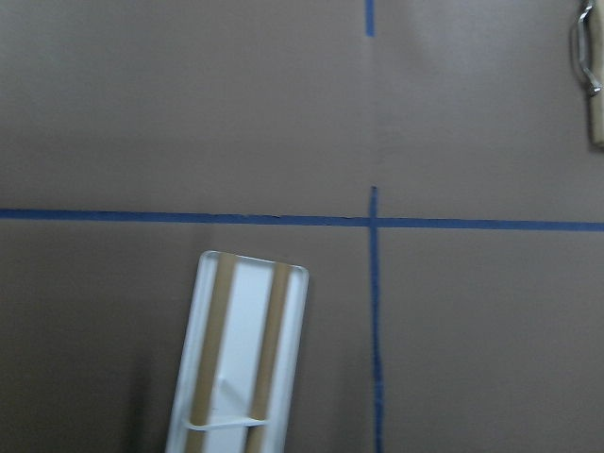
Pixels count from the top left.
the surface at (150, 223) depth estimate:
44.3 cm
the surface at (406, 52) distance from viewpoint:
48.6 cm
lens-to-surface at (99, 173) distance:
44.3 cm
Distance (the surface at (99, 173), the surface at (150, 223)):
7.2 cm
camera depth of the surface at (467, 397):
45.1 cm
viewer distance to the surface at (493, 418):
45.1 cm
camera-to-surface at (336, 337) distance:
44.6 cm
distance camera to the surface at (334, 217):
46.0 cm
